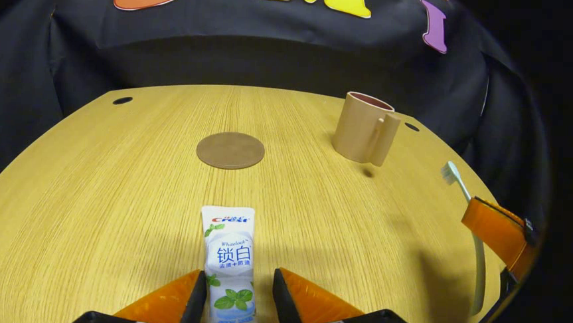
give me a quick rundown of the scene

A light wood-grain table has a white toothpaste tube between two orange gripper fingers, with a flat brown disc and a tan mug farther back. On the right, a toothbrush is near another orange gripper part. Dark fabric hangs behind the table with some colourful shapes along the top.

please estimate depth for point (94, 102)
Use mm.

about 381mm

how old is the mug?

Can't tell the mug's age from a photo.

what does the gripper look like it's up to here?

picking up a toothpaste tube

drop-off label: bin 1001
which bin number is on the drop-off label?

The drop-off label says bin 1001.

